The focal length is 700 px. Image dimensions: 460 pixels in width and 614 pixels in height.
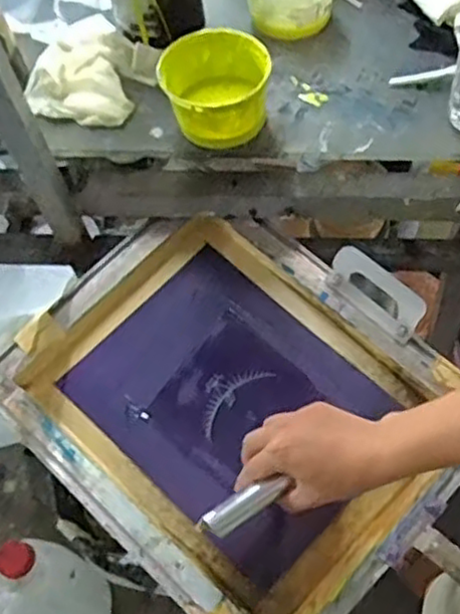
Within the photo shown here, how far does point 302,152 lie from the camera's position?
795mm

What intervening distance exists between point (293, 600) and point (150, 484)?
200mm

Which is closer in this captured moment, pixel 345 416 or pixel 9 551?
pixel 345 416

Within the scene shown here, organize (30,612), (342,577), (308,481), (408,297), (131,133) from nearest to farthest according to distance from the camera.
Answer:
1. (308,481)
2. (342,577)
3. (408,297)
4. (131,133)
5. (30,612)

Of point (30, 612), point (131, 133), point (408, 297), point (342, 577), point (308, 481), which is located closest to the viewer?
point (308, 481)

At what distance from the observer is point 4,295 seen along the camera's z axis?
131.6cm

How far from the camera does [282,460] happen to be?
57.6cm

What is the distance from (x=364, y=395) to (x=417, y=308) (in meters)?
0.11

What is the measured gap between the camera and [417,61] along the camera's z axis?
84.5 centimetres

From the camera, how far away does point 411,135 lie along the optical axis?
2.564 ft

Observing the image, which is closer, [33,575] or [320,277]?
[320,277]

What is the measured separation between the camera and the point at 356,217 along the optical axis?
0.83 meters

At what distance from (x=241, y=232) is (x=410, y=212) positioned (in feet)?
0.67

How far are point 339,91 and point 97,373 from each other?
43.3 cm

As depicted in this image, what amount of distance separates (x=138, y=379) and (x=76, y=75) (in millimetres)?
365

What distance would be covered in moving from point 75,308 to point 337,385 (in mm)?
318

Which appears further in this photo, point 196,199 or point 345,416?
point 196,199

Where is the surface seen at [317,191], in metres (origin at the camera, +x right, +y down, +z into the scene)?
(0.103, -0.132, 0.822)

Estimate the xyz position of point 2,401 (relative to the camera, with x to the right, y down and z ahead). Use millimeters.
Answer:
(-252, 107, 805)

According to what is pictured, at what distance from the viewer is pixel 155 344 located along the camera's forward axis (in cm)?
83.4

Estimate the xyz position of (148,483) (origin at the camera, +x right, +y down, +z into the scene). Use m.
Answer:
(-0.089, 0.194, 0.768)

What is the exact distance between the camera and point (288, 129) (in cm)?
81.4

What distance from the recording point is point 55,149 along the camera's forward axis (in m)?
0.84
